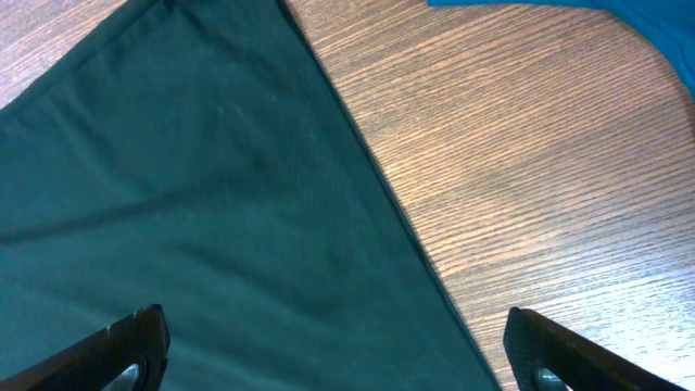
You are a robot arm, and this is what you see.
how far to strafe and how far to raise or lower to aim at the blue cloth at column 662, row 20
Just 16.4 centimeters right and 7.8 centimeters up.
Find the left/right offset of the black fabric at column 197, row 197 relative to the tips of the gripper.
Approximately 10.7 centimeters left.
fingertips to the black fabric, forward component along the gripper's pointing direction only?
Around 15.6 centimeters to go.
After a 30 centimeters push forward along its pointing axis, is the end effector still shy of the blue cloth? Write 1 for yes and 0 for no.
0
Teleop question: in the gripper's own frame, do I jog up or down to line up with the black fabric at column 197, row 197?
Move the gripper down.
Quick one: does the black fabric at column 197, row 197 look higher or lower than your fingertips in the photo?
In the photo, the black fabric at column 197, row 197 appears higher than the fingertips.
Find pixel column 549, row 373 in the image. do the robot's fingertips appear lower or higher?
In the image, the robot's fingertips appear higher than pixel column 549, row 373.
